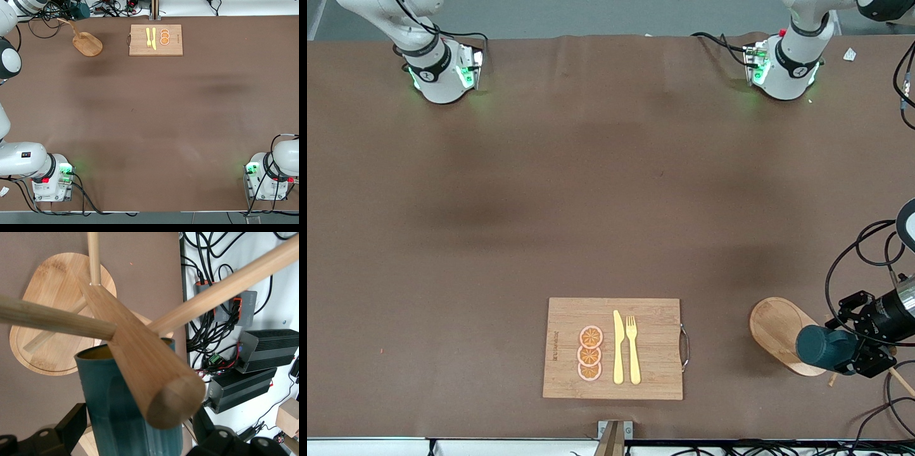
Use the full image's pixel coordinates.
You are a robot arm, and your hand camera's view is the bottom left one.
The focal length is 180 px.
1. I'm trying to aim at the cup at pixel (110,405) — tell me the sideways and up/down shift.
1.3 centimetres left, 3.4 centimetres up
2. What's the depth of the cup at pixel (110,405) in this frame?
10.3 centimetres
